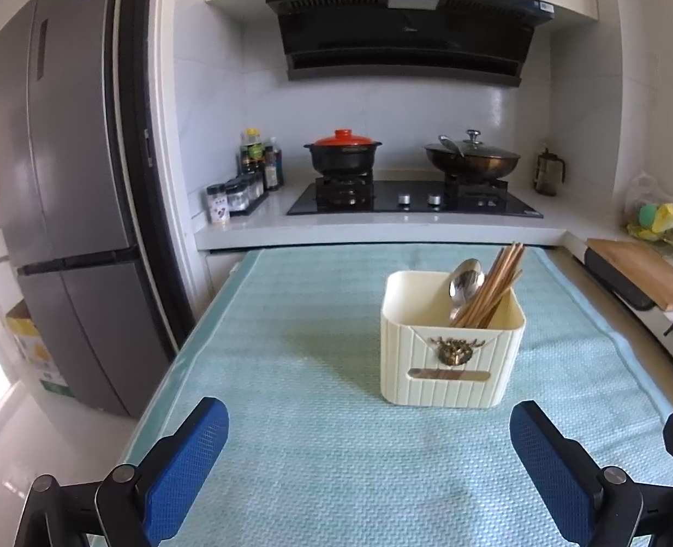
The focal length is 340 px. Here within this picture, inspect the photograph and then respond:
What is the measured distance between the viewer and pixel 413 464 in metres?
0.316

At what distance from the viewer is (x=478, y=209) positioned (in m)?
0.930

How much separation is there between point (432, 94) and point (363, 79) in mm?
278

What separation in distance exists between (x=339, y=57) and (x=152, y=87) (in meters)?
0.700

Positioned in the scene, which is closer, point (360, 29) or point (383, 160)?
point (360, 29)

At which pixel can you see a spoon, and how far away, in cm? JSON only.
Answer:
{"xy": [464, 280], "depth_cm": 42.1}

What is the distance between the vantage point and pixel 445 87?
116.5 centimetres

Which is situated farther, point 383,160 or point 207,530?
point 383,160

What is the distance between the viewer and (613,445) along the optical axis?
273 millimetres

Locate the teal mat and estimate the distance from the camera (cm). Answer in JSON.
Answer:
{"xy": [347, 491], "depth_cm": 29.5}

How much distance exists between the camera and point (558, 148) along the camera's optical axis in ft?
3.624

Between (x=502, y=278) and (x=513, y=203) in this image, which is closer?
(x=502, y=278)

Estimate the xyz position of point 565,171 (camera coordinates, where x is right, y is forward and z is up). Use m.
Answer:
(0.892, 1.080, 0.434)

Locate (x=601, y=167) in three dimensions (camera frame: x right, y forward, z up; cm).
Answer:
(87.2, 83.9, 39.0)

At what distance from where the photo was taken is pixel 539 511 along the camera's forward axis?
0.760 feet

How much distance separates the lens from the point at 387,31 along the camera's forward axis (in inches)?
37.47

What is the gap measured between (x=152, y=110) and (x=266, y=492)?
834 mm

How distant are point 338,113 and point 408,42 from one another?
0.408 m

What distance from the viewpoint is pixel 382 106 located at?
1.232 meters
